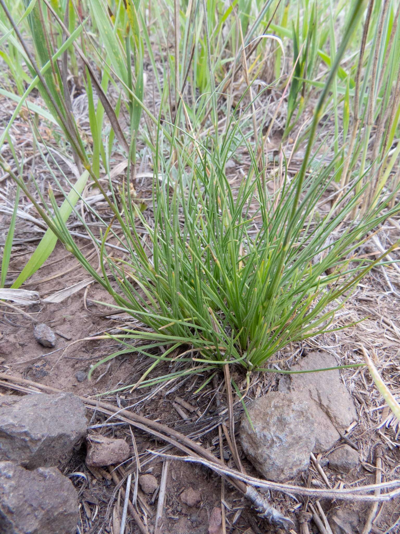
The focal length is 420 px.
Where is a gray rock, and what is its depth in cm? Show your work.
Location: (323, 398)
Opposite edges: (306, 356), (337, 439)
Apparent size = √((337 - 306)² + (439 - 356)²) = 89 px
Real size ≈ 6.3 cm
Depth = focal length × real size / apparent size = 420 × 6.3 / 89 = 29.7 cm
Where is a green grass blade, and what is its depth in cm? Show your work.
Location: (49, 235)
Opposite edges: (16, 287), (88, 172)
Apparent size = √((88 - 16)² + (287 - 172)²) = 136 px
Real size ≈ 11.7 cm
Depth = focal length × real size / apparent size = 420 × 11.7 / 136 = 36.1 cm
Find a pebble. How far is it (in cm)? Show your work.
Location: (343, 459)
Opposite edges: (329, 463), (358, 455)
Apparent size = √((358 - 329)² + (463 - 455)²) = 30 px
Real size ≈ 2.0 cm
Depth = focal length × real size / apparent size = 420 × 2.0 / 30 = 28.0 cm
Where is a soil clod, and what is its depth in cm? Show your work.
Location: (105, 450)
Opposite edges: (87, 451), (129, 450)
Apparent size = √((129 - 87)² + (451 - 450)²) = 42 px
Real size ≈ 2.8 cm
Depth = focal length × real size / apparent size = 420 × 2.8 / 42 = 28.0 cm
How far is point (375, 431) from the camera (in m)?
0.289
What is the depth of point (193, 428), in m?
0.289
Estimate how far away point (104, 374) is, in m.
0.324
